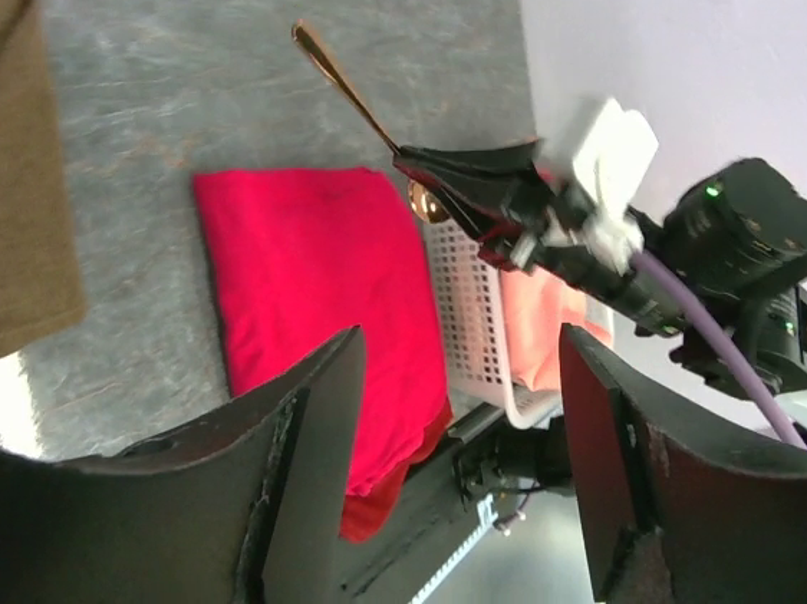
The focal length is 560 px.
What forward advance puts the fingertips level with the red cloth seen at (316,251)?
212 millimeters
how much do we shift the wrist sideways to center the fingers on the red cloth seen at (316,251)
Left by 117 millimeters
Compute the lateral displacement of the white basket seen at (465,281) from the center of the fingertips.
Right by 2 millimeters
